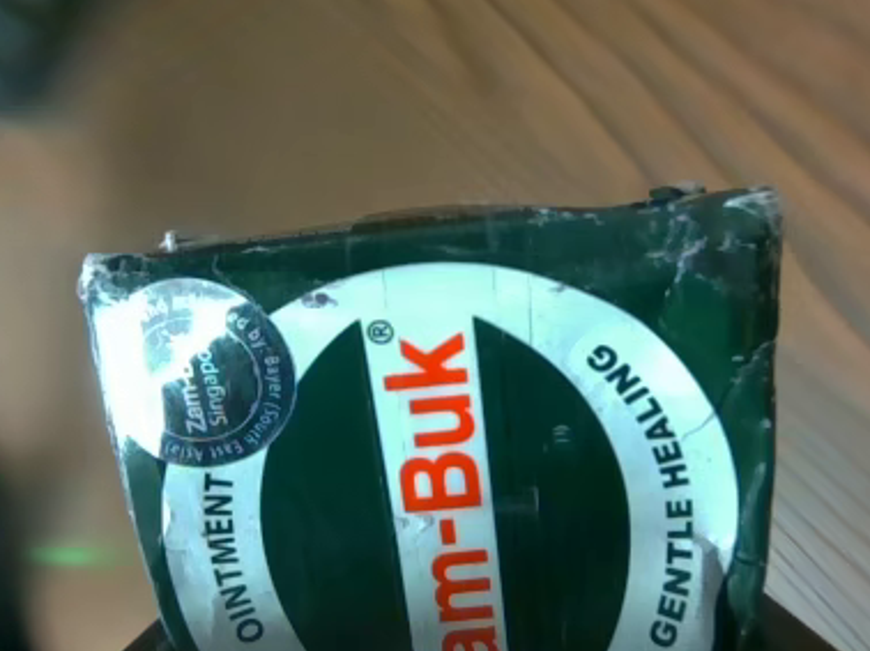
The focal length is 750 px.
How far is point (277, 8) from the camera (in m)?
0.329
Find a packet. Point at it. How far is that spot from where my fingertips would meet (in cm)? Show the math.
Where the fingertips would meet: pixel (438, 643), depth ≈ 9.5 cm
Packet: pixel (438, 399), depth ≈ 7.0 cm
Forward = object depth - fingertip depth = 7.0 - 9.5 = -2.5 cm
Right of the fingertips ≈ 0.0 cm
Down from the fingertips ≈ -3.2 cm
Straight-line distance = √(forward² + right² + down²) = √((-2.5)² + 0.0² + (-3.2)²) = 4.1 cm
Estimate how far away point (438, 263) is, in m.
0.067
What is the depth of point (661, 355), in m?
0.069
